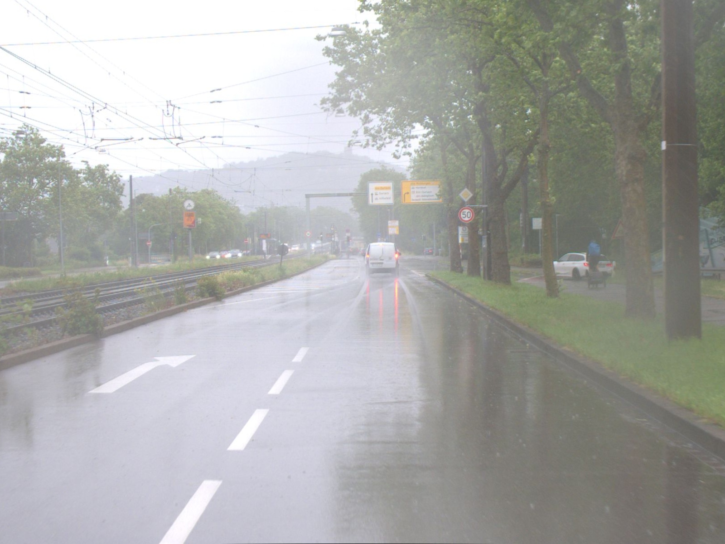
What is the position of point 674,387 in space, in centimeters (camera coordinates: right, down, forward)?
(288, 106, 1435)

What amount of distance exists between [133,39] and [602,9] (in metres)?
10.0

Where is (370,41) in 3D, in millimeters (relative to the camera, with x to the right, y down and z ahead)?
(324, -9334, 63338)

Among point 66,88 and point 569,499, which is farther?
point 66,88

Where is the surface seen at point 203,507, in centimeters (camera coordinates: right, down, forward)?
(-93, 137, 908)

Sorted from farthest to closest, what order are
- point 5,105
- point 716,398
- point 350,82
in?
point 350,82, point 5,105, point 716,398

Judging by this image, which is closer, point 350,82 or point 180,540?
point 180,540

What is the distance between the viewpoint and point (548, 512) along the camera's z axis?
8.96 metres

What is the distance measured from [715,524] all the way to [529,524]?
3.68 ft

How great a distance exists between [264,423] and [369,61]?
50.8 metres

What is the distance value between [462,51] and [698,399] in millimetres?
32757

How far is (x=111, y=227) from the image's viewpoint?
18.9 meters

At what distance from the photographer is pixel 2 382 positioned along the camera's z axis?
1853cm

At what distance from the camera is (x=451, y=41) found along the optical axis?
148 feet

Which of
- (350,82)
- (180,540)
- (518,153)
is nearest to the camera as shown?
(180,540)

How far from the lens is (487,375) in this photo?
6017 centimetres

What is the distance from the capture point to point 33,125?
1876cm

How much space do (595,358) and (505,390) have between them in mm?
31778

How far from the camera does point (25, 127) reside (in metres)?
18.6

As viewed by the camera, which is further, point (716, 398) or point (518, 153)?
point (518, 153)

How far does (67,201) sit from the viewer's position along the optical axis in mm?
18789

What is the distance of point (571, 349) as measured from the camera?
69.4 ft

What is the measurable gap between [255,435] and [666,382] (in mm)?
4499
